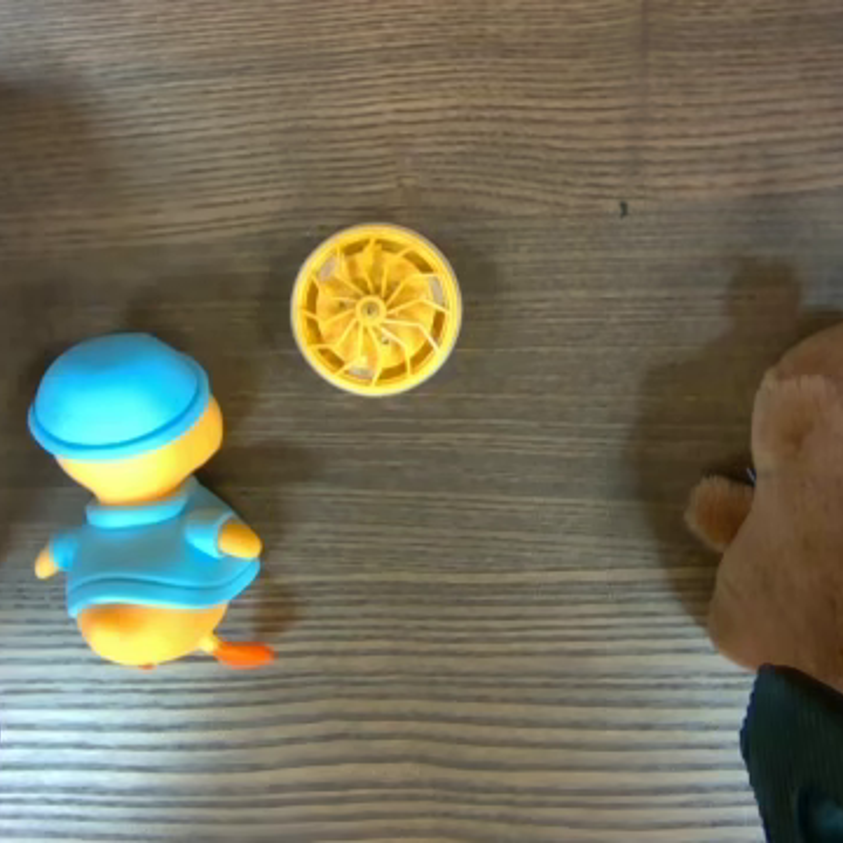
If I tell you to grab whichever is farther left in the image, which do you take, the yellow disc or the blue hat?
the blue hat
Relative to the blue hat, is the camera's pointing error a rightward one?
yes
